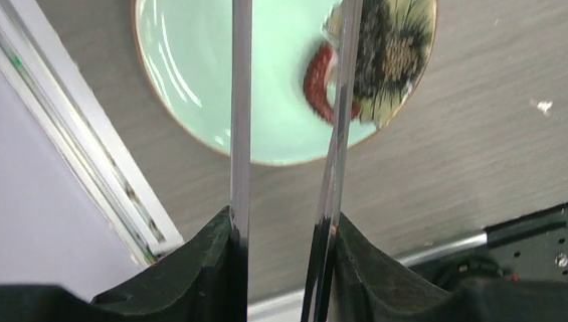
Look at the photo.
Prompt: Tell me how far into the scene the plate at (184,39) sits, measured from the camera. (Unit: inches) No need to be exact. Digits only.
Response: 12

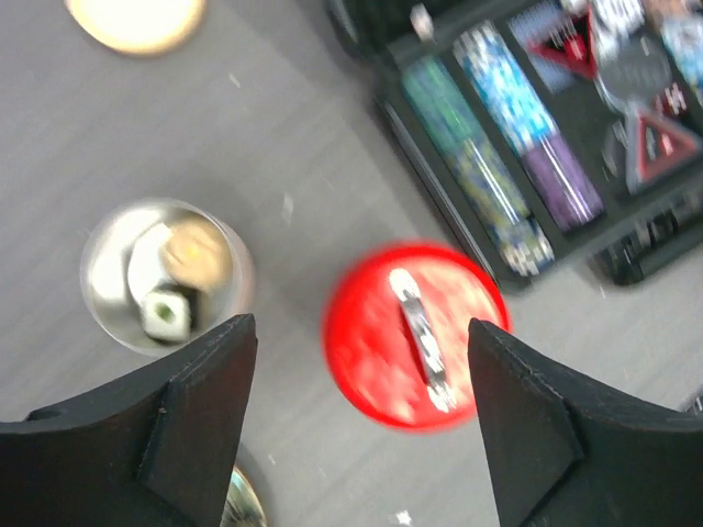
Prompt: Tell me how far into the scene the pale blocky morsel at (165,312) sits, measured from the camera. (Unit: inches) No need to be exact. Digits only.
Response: 15

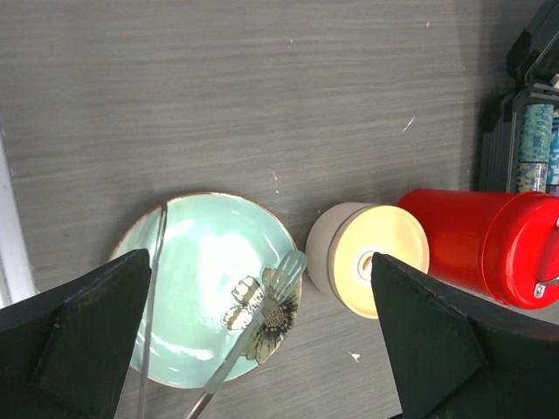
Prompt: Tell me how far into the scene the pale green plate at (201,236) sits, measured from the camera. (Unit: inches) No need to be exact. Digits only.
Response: 15

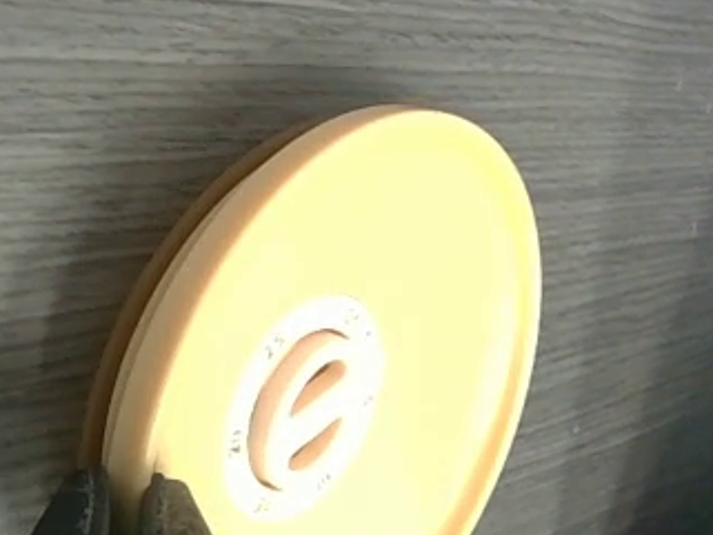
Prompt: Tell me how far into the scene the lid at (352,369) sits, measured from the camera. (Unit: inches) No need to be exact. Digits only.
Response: 7

